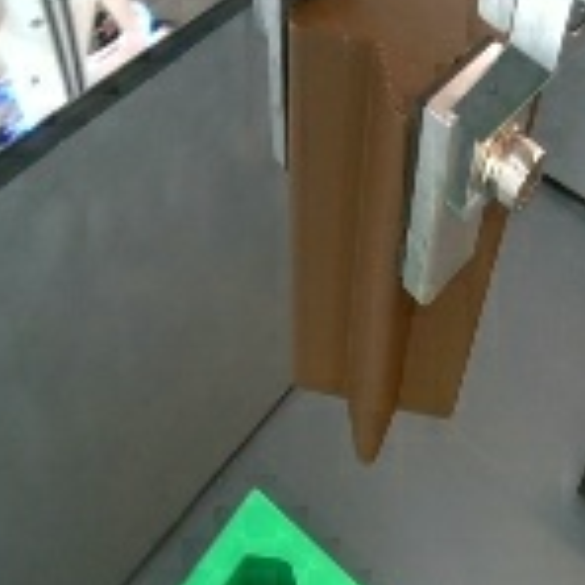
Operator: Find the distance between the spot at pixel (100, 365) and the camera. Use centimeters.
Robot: 42.6
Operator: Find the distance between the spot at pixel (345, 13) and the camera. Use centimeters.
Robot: 13.1
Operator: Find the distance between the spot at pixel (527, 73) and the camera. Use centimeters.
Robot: 10.7
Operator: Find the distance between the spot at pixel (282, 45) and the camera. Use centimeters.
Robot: 13.4
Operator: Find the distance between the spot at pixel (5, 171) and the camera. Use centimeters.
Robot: 41.2
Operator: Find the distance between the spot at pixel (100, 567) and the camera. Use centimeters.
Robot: 41.6
